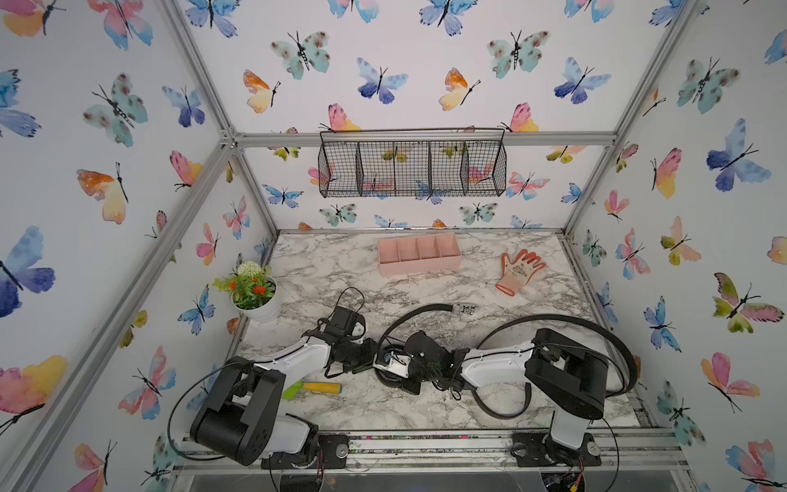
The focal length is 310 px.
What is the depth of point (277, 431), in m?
0.534
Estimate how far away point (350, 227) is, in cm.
126.2
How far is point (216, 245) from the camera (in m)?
0.926
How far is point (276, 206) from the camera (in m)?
1.171
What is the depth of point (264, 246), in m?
1.224
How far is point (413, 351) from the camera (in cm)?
68.2
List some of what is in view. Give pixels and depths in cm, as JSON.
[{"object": "white flower pot with plant", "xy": [252, 287], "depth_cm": 87.1}, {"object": "aluminium front rail", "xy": [364, 446], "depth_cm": 76.5}, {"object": "pink divided storage box", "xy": [423, 252], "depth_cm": 116.5}, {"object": "red and white work glove", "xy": [516, 274], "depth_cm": 108.9}]
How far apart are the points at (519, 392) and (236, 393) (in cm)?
69.6
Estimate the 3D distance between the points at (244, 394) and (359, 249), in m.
0.744
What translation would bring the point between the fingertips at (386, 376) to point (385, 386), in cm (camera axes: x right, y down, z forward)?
-0.2, 2.7, 0.0
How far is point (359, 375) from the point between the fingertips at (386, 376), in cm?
8.1
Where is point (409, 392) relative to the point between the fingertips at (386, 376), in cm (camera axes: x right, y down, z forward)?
6.1, 1.2, -7.8
